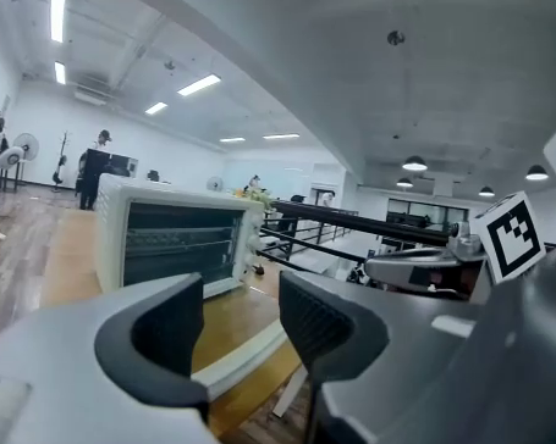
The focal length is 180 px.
Question: Say how far the oven at (171,239) is from the point at (240,355). [centimeters] Leave out the unit.
Answer: 28

Question: Distance from camera to the point at (323,120) minus distance to the oven at (171,239): what is it? [centimeters] Leave out the unit.
Answer: 206

Question: At what distance from the camera does the point at (225,73) appear? [centimeters] Leave out the unit.
Answer: 290

Question: Is the point at (240,355) less than 16 cm out from the lens? (yes/no)
Answer: No.

Question: Measure the straight-line distance from the point at (154,55) to the point at (323,120). [centimeters] Leave out the unit.
Answer: 350

Question: How far is the point at (154,55) from where the picture was taken? [centimeters] Leave out the unit.
Answer: 214

Question: What's the 3D distance the point at (225,73) to the point at (120,73)? [centimeters] Leave out the unit.
Answer: 268

